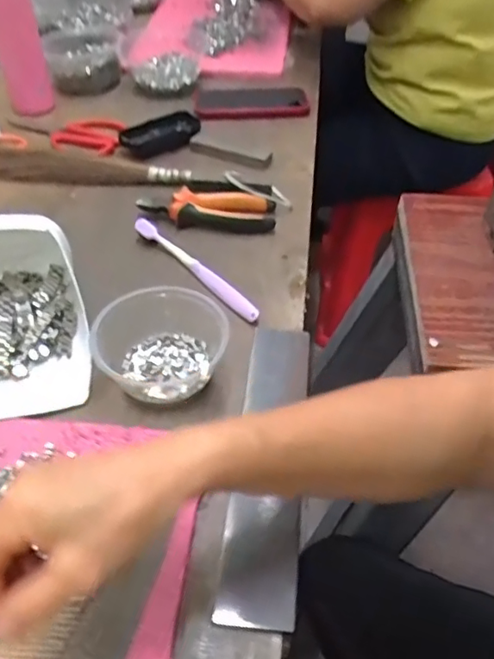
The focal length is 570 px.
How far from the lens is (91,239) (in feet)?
2.038

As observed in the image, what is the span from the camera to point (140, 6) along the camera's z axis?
117.2 cm

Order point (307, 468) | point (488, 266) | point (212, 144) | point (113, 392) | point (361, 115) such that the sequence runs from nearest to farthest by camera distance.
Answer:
point (307, 468), point (113, 392), point (488, 266), point (212, 144), point (361, 115)

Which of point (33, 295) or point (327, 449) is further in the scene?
point (33, 295)

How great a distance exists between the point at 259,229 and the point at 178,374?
22.3cm

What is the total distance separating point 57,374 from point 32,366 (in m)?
0.022

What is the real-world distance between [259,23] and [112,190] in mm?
544

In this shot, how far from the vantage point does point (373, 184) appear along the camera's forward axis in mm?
1148

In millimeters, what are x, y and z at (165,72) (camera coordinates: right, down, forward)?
(-122, -380, 839)

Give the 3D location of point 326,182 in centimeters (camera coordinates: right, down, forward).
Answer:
(16.2, -30.2, 117.4)

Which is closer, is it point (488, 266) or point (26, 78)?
point (488, 266)

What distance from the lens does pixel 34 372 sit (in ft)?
1.544

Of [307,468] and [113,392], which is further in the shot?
[113,392]

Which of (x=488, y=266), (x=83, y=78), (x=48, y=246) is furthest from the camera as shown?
(x=83, y=78)

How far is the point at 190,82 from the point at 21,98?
25.8cm

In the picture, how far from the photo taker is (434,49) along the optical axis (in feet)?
3.347

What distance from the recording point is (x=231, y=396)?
18.47 inches

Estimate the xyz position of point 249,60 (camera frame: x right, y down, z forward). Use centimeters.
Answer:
(0.4, -43.9, 93.0)

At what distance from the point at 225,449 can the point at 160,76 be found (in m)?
0.716

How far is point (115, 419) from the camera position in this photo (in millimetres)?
455

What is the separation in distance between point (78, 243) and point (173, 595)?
0.392 meters

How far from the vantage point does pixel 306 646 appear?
945 mm

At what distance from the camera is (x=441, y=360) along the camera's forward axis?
545 mm
